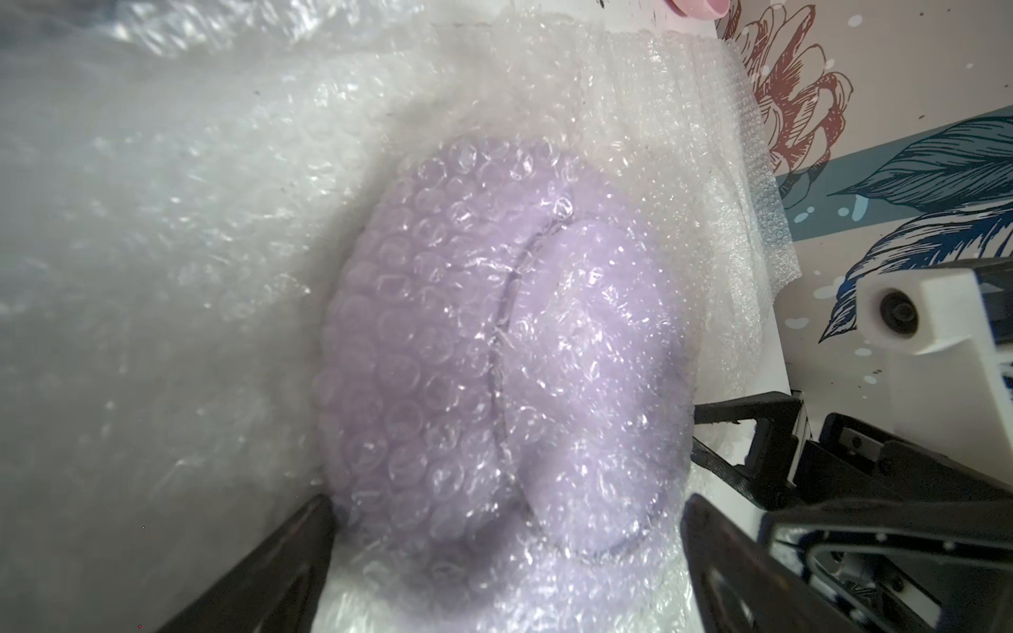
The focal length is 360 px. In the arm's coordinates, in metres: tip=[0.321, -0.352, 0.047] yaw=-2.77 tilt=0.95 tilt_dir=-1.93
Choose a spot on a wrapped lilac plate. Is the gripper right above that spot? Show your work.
Wrapped lilac plate: at (493, 356)
Where the gripper would land: (505, 510)
Error right in the image ≈ -0.005 m
Error up in the image ≈ 0.039 m
Image right, in the arm's axes = (cos(yaw), sin(yaw)) = (cos(-2.77), sin(-2.77)) = (-0.932, -0.363)
Image up, in the arm's axes = (-sin(yaw), cos(yaw)) = (0.363, -0.932)
Move = error right × image right + error up × image up = -0.005 × (-0.932, -0.363) + 0.039 × (0.363, -0.932) = (0.019, -0.035) m
New position = tip + move = (0.321, -0.352) + (0.019, -0.035) = (0.340, -0.387) m
Distance to move = √(0.019² + (-0.035)²) = 0.040 m
Lined up (within 0.02 m)? 0.040 ≥ 0.02, so no
